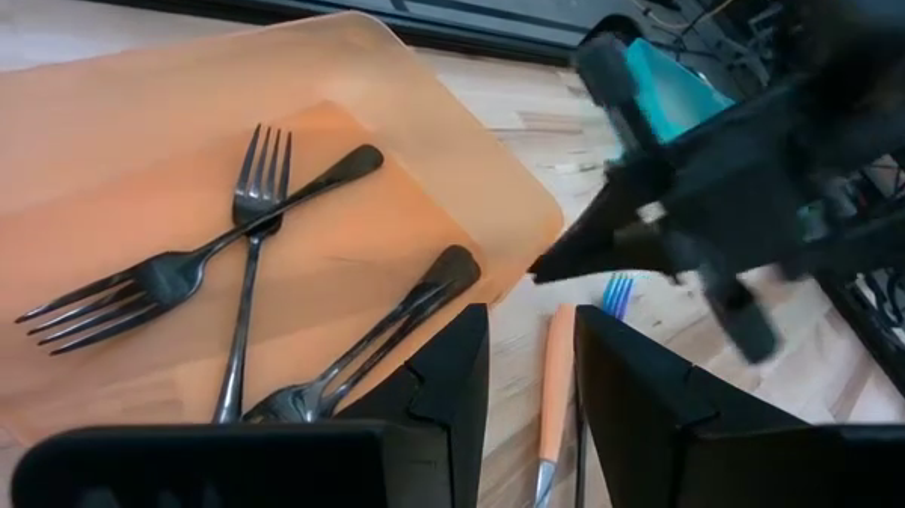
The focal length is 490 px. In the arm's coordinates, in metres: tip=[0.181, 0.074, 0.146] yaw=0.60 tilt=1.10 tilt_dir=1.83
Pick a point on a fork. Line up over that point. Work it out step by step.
Fork: pixel (156, 284)
Where the gripper would land: (317, 468)
Error right in the picture ≈ -0.088 m
Error up in the picture ≈ 0.065 m
Picture right, in the arm's axes = (cos(yaw), sin(yaw)) = (cos(0.60), sin(0.60)) = (0.825, 0.565)
Picture up, in the arm's axes = (-sin(yaw), cos(yaw)) = (-0.565, 0.825)
Move = error right * picture right + error up * picture up = -0.088 * (0.825, 0.565) + 0.065 * (-0.565, 0.825) = (-0.109, 0.004) m
New position = tip + move = (0.181, 0.074) + (-0.109, 0.004) = (0.072, 0.078) m
Length of the move = sqrt((-0.109)^2 + 0.004^2) = 0.109 m
Lined up before moving (within 0.02 m)? 0.109 >= 0.02, so no
